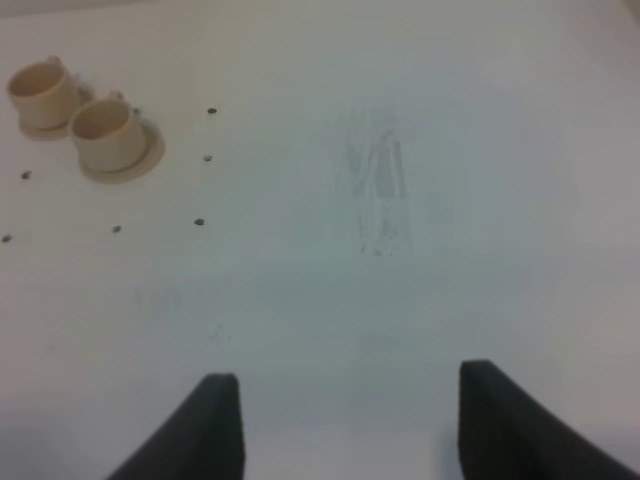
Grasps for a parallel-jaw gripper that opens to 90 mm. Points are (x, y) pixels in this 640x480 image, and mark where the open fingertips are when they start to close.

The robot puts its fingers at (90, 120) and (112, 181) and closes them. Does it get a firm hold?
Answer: Yes

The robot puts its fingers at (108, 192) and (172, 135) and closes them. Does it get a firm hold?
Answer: No

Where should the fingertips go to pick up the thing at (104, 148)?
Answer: [[69, 162], [154, 128]]

